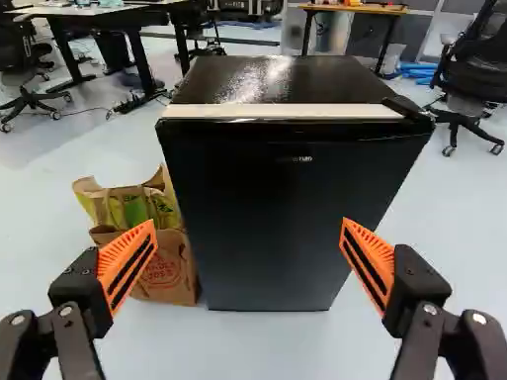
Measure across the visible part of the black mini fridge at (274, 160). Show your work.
Physical size ≈ 77.5 cm
Edge pixels: (201, 286), (336, 56)
Size in the image = √((336 − 201)² + (286 − 56)²) = 267 px
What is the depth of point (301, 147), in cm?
39.8
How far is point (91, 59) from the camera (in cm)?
354.3
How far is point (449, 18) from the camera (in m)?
2.37
